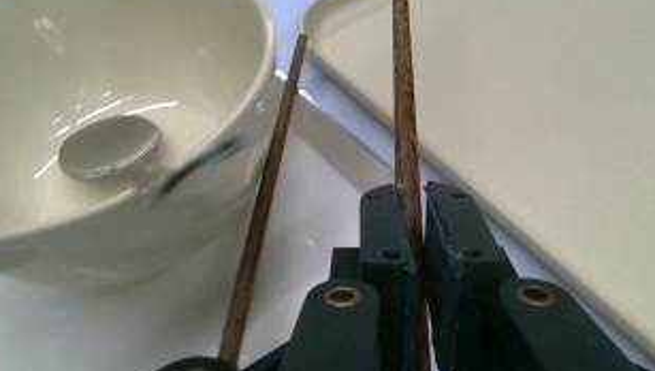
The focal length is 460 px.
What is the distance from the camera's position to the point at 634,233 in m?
0.161

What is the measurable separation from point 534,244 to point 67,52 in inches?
7.38

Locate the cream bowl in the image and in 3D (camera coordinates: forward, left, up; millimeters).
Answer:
[94,101], at (195, 93, 34)

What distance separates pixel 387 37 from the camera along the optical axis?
239mm

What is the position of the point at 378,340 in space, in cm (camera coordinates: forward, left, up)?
(6.2, -0.7, -2.1)

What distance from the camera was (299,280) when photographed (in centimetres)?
16.3

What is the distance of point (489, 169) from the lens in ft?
0.602

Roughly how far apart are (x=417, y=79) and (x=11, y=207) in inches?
6.68

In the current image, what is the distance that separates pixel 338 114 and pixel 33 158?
4.76 inches

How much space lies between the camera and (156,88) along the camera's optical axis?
0.199 metres

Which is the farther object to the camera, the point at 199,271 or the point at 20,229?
the point at 199,271

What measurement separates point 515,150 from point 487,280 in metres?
0.130

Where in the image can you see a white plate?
(73, 357)

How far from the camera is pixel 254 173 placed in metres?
0.156

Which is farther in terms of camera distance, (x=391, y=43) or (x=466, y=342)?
(x=391, y=43)

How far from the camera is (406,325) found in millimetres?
77

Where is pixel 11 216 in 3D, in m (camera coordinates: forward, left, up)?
(0.166, 0.107, -0.011)

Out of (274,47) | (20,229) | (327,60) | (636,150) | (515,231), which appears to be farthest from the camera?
(327,60)

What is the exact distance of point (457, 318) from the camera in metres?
0.075
